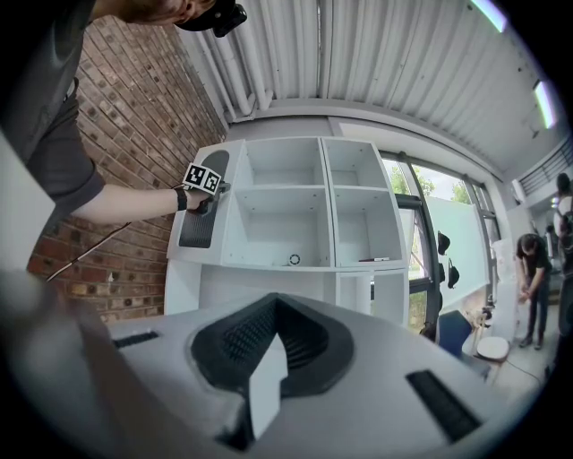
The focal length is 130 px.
| the surface at [212, 295] z-depth | 67 centimetres |
| the surface at [170, 200] distance to camera | 30 centimetres |
| the surface at [323, 233] depth (from camera) | 55 centimetres |
| estimated 3D distance, the surface at [170, 200] to the surface at [348, 118] | 168 centimetres |
